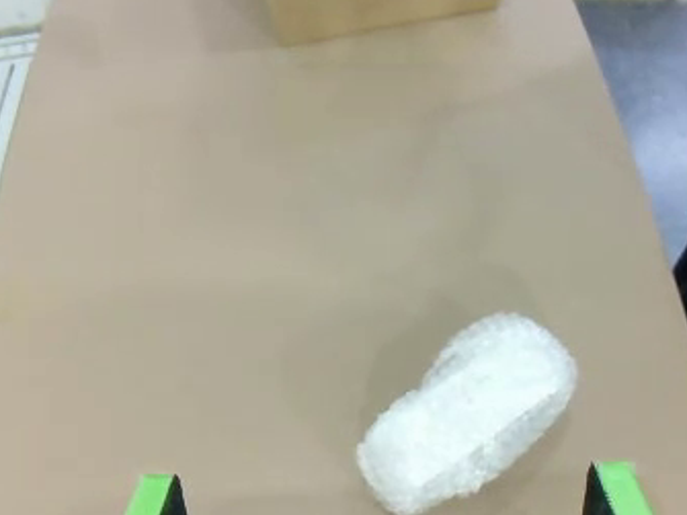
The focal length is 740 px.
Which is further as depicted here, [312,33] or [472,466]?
[312,33]

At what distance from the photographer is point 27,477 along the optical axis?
51.6 centimetres

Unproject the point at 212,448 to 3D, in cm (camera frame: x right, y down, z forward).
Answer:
(-9.6, 13.8, 52.7)

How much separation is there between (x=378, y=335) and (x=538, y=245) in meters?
0.157

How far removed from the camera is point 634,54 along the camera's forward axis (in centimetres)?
200.3

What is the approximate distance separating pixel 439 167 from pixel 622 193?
0.545 ft

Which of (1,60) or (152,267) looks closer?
(152,267)

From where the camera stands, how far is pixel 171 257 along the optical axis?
2.019 feet

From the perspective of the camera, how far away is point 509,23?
2.490 ft

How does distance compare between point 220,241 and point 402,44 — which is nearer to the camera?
point 220,241

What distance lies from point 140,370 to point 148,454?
6.9cm

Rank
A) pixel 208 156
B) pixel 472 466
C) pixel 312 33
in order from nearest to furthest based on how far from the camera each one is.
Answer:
pixel 472 466
pixel 208 156
pixel 312 33

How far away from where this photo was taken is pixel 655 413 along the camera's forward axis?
20.75 inches

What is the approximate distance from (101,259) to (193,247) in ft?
0.267

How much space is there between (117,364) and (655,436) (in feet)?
1.365

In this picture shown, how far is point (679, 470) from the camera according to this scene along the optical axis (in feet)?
1.644

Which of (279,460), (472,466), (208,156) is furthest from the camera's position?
(208,156)

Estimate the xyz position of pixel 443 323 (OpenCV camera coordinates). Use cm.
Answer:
(7.8, 5.1, 57.5)

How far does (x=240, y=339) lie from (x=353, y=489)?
0.479 feet

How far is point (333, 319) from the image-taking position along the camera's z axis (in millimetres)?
580

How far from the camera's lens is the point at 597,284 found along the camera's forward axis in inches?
23.17

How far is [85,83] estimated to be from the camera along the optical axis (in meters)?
0.730

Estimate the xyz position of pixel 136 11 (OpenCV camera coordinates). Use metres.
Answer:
(-0.233, -0.275, 0.786)
